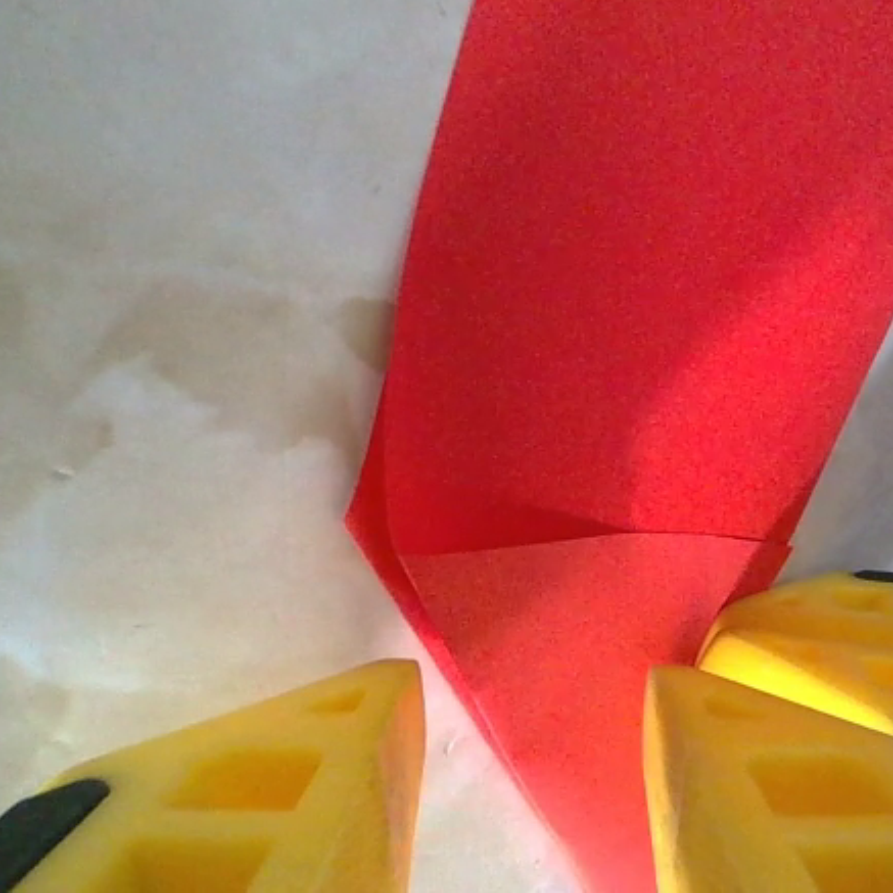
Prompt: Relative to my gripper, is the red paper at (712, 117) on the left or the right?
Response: right

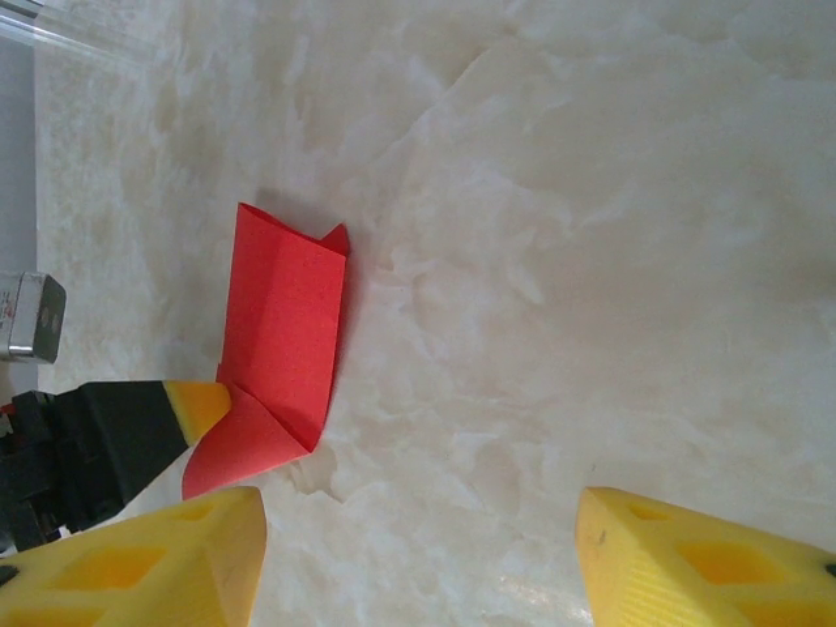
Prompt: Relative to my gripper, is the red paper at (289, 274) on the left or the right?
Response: left

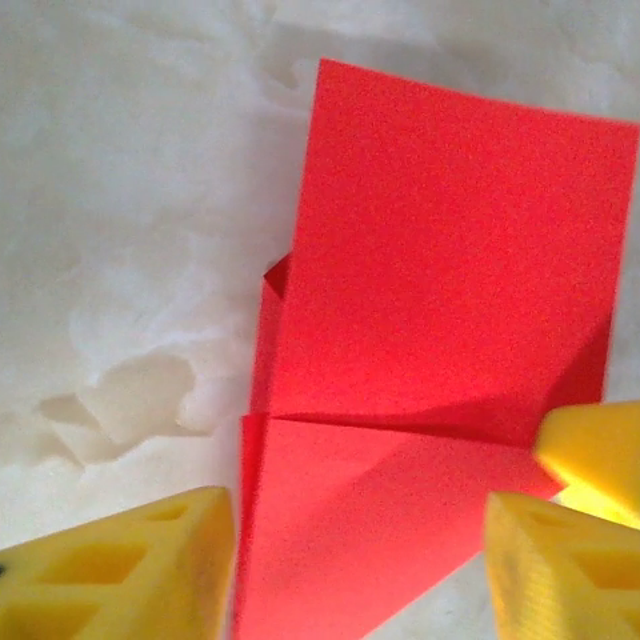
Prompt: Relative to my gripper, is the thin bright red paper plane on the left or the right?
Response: right

